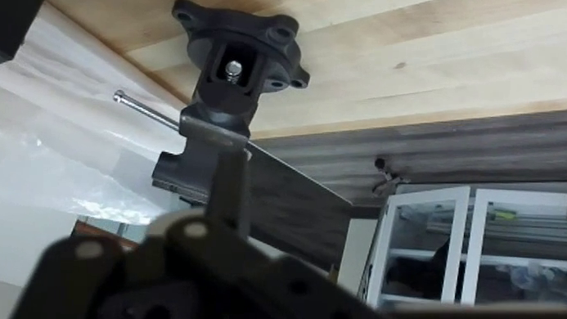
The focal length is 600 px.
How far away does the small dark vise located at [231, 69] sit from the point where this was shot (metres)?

0.511

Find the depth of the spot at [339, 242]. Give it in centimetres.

418.3

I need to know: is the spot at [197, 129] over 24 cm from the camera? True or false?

True

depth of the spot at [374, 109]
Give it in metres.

0.657

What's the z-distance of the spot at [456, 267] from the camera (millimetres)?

2943

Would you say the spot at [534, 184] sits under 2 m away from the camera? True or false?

False

